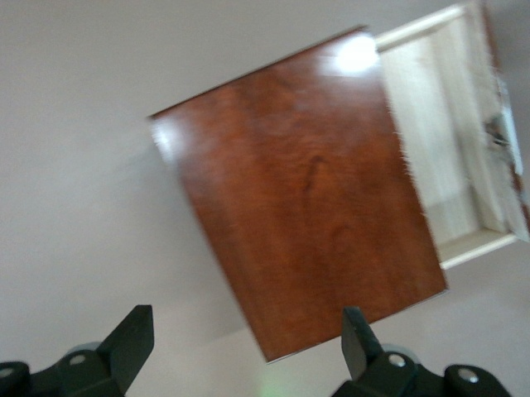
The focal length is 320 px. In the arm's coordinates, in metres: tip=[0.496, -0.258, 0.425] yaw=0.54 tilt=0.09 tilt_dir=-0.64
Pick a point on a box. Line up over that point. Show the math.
Box: at (303, 231)
Spot straight below the gripper: (252, 222)
Offset right in the picture ~ 0.061 m
Offset up in the picture ~ -0.012 m
Picture right, in the arm's axes = (cos(yaw), sin(yaw)) = (cos(0.54), sin(0.54)) = (0.858, 0.514)
Picture up, in the arm's axes = (-sin(yaw), cos(yaw)) = (-0.514, 0.858)
Move = offset right * picture right + offset up * picture up = 0.061 * (0.858, 0.514) + (-0.012) * (-0.514, 0.858) = (0.059, 0.021) m
Goal = tip + move = (0.496, -0.258) + (0.059, 0.021) = (0.555, -0.237) m
Length of the move = sqrt(0.059**2 + 0.021**2) = 0.063 m
Lined up already (within 0.02 m)? 0.063 >= 0.02, so no
